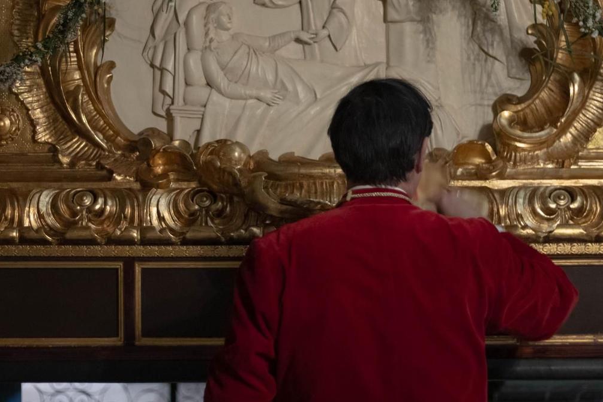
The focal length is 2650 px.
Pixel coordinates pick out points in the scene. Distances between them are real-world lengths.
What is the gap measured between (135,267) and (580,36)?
159 centimetres

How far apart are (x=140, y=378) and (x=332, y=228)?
2.57 m

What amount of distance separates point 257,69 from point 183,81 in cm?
24

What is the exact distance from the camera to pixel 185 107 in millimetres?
8525

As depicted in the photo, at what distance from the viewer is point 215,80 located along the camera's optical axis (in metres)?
8.48

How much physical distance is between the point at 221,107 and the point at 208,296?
792 millimetres

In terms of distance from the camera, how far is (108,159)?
8369mm

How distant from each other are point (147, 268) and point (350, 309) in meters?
2.67

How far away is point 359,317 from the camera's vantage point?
5.42m

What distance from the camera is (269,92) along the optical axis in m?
8.53

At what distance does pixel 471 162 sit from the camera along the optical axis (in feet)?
27.1

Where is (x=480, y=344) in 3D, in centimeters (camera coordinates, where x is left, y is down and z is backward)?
(-38, 30, -558)

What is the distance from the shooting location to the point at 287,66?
8.59 meters

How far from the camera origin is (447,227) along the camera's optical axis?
5.58m

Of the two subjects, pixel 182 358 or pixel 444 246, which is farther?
pixel 182 358

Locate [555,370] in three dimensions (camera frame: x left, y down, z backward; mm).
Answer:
(-748, 499, -7807)

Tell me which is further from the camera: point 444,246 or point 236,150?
point 236,150

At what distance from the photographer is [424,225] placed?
552cm

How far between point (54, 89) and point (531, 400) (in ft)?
19.7

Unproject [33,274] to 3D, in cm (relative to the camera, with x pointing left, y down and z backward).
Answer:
(81, 22, -806)

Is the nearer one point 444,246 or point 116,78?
point 444,246
